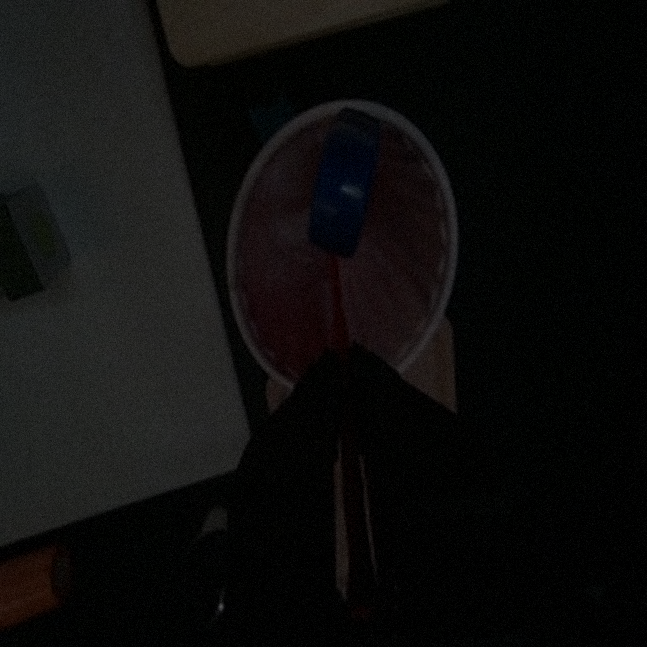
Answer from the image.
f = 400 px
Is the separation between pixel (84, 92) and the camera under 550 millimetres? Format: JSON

{"estimate": true}

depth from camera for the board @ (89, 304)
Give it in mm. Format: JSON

{"estimate_mm": 271}

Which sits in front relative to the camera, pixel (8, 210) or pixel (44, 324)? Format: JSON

{"estimate": "pixel (8, 210)"}

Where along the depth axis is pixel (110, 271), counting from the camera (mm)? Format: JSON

{"estimate_mm": 266}

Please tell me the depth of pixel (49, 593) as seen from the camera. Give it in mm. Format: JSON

{"estimate_mm": 310}

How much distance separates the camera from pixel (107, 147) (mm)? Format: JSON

{"estimate_mm": 240}

